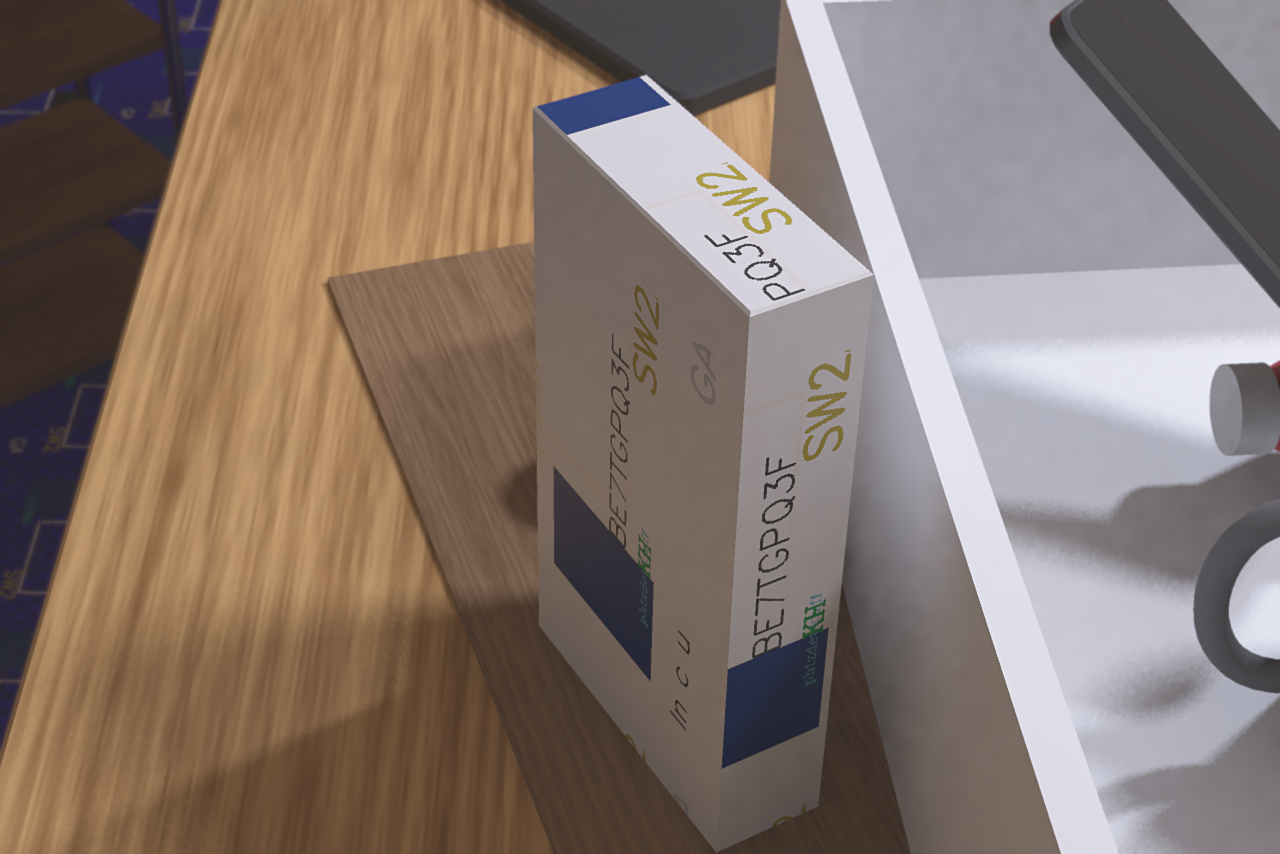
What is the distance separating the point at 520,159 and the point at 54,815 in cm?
36.8

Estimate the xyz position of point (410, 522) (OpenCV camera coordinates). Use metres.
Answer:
(-0.075, 0.031, 0.729)

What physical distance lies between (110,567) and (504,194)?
24.8 centimetres

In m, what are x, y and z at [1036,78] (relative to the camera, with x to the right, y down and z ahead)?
(0.139, -0.123, 0.783)

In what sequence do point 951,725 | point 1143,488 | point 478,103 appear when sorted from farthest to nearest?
point 478,103
point 1143,488
point 951,725

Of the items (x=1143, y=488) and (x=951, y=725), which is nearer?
(x=951, y=725)

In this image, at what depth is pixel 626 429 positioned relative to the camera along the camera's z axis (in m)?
0.583

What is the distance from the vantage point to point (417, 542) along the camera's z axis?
2.367 feet

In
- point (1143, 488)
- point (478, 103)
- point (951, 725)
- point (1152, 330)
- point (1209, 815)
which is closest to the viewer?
point (951, 725)

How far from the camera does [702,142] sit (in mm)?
559

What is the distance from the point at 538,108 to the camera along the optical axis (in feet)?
1.872

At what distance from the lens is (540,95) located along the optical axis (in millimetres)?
941

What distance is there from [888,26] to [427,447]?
0.701ft

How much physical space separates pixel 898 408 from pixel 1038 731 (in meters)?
0.136

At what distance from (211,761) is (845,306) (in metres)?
0.248

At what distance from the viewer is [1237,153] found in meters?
0.683

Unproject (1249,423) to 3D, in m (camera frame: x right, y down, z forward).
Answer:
(0.194, -0.001, 0.710)

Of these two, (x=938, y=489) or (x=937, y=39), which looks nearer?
(x=938, y=489)

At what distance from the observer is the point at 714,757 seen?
23.62 inches

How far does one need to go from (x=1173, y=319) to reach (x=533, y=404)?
0.782ft

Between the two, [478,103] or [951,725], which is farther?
[478,103]

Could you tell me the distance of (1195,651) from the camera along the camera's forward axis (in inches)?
26.86

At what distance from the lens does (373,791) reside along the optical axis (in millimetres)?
639
